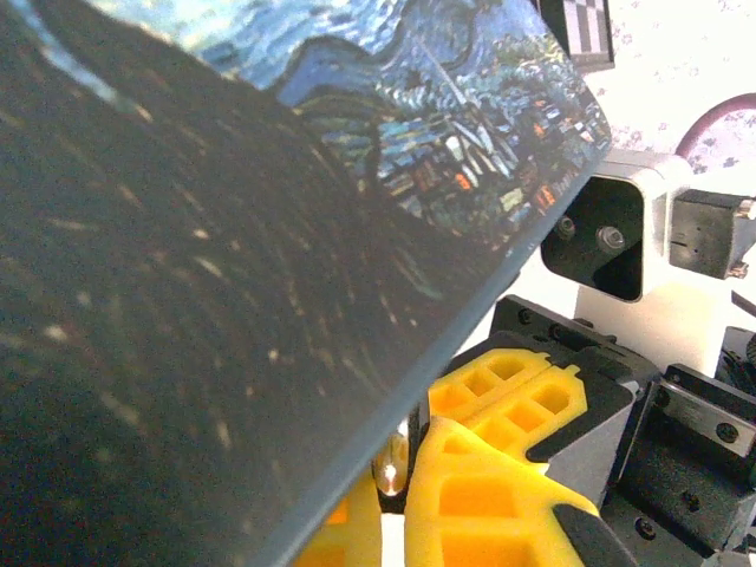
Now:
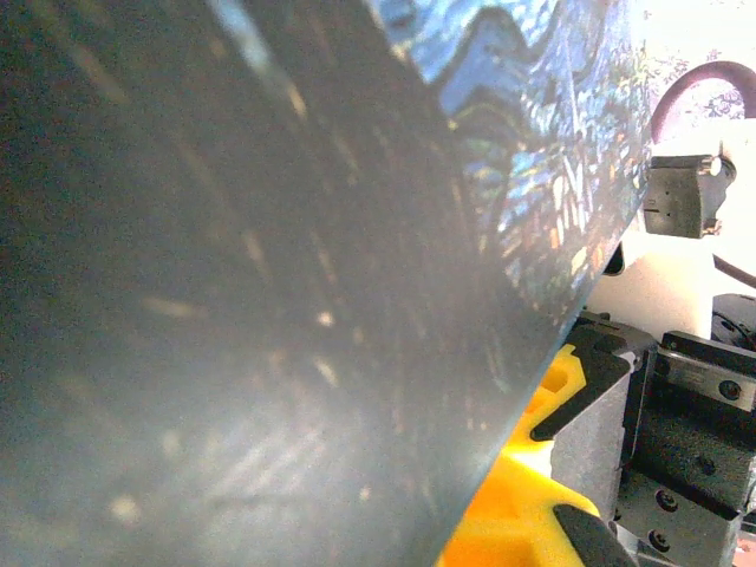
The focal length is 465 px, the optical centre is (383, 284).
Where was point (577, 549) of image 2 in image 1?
on the gripper
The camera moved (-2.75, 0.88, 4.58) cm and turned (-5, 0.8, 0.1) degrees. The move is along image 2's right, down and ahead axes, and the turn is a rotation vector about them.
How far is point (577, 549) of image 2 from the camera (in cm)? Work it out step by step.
In image 1: it moves with the camera, so can't triangulate
Estimated depth ≈ 5.4 cm
